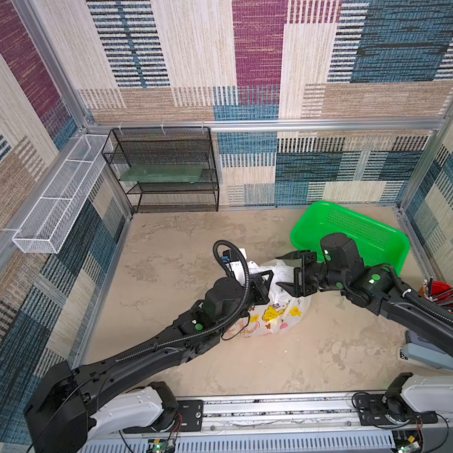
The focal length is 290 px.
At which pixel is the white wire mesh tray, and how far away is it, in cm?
(46, 230), 71.4 cm
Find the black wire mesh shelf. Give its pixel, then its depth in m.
(165, 169), 1.089 m
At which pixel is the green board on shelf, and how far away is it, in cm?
(158, 173), 97.7 cm
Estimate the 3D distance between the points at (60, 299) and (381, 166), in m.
1.195
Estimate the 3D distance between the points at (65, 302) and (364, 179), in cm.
115.0
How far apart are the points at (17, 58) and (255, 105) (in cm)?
62.0
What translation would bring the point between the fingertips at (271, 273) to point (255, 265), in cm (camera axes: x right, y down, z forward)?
-4.2, -2.0, -1.5
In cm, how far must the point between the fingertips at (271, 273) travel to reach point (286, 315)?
15.9
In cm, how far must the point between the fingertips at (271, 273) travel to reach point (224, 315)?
21.3
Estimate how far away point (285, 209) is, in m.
1.244
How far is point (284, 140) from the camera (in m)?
1.036
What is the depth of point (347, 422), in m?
0.743
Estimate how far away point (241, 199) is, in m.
1.243
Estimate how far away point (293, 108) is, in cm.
93.6
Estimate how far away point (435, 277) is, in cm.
106.5
